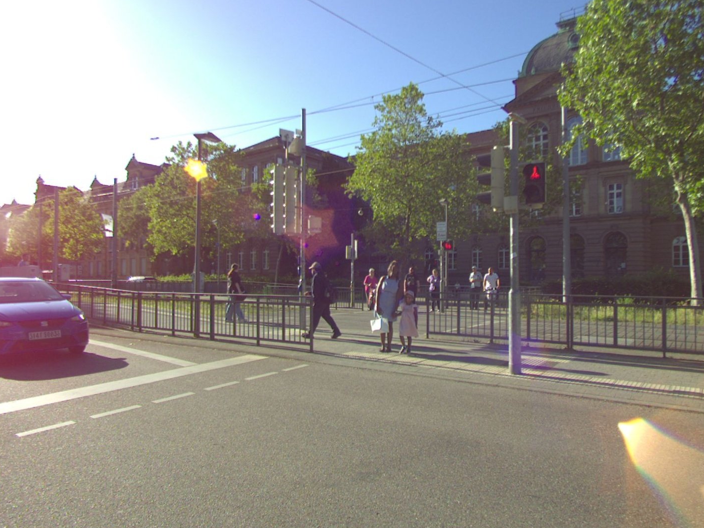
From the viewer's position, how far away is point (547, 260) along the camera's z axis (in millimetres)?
56907

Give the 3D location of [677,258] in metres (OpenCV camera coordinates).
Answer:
(31.48, -0.51, 47.87)

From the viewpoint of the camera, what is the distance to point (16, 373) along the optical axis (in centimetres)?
772

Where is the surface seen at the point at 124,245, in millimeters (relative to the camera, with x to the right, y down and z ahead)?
(-35609, -2828, 77739)

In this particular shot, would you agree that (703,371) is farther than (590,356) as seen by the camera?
No

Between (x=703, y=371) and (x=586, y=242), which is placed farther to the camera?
(x=586, y=242)

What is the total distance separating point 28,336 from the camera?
8.44m

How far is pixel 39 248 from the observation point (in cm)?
6484

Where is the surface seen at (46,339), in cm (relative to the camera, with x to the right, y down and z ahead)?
(-536, 127, 869)

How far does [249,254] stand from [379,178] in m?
32.2

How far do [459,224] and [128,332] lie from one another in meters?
22.3

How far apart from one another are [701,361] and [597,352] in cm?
150

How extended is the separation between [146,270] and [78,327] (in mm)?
68915

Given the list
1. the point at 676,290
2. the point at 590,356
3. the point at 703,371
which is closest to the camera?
the point at 703,371

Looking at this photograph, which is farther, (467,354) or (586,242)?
(586,242)

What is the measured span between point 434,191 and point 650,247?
21.8 m

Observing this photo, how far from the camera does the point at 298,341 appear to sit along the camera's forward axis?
35.4 ft

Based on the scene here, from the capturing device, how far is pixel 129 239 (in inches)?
3009

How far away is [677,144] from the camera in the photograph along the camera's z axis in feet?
49.3

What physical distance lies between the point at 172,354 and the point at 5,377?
2.75 m

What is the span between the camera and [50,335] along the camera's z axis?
8738mm

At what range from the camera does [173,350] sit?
395 inches

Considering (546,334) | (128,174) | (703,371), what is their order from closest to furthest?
(703,371)
(546,334)
(128,174)
